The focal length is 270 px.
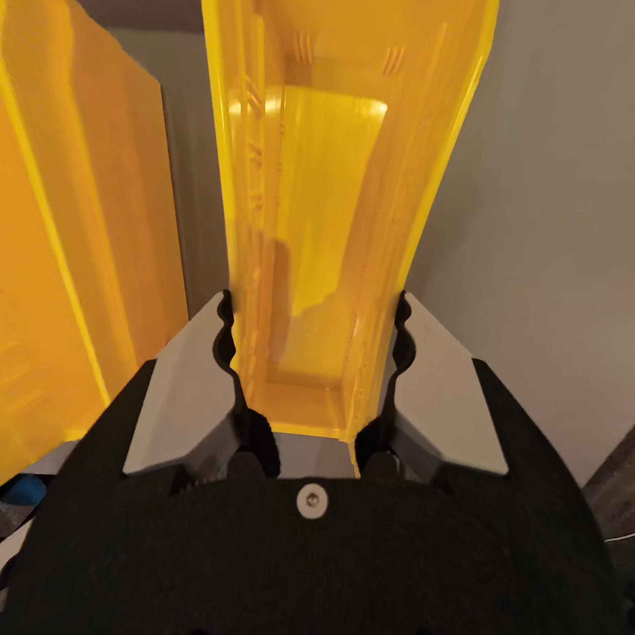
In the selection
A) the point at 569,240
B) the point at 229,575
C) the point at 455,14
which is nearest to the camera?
the point at 229,575

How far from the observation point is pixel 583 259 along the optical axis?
0.791ft

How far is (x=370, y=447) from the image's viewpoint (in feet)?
0.360

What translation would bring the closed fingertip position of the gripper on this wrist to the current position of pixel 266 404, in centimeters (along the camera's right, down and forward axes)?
(-4.5, 9.3, 8.5)

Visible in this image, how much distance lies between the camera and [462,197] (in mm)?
220

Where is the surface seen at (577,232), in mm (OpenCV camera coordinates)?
(225, -74, 230)

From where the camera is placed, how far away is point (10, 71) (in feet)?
0.292

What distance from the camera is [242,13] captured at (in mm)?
112

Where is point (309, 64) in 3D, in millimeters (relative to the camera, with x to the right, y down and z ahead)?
(-5, -161, 170)

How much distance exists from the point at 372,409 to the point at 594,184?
25.4 cm

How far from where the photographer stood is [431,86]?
0.421 feet

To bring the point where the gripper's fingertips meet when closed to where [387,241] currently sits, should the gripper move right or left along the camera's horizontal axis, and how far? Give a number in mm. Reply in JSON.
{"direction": "right", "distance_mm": 42}

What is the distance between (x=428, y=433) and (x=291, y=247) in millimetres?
181

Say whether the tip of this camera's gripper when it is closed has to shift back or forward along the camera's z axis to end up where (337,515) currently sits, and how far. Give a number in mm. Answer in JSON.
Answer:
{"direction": "back", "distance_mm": 104}

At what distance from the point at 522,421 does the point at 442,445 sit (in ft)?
0.079

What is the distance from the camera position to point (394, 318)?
13.0 cm

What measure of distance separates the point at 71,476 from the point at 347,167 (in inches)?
8.39

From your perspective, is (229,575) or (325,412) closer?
(229,575)

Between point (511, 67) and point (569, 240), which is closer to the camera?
point (511, 67)

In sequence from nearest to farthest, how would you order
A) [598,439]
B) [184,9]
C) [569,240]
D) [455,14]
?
1. [455,14]
2. [184,9]
3. [569,240]
4. [598,439]

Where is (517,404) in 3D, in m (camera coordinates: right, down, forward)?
(0.054, 0.024, 0.072)

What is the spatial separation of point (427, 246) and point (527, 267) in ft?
0.318

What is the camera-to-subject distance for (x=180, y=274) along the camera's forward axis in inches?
9.37

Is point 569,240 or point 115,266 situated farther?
point 569,240

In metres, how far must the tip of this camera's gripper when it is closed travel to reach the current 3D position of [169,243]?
0.138

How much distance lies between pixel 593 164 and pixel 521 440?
266mm

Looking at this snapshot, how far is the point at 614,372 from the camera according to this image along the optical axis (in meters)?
0.295
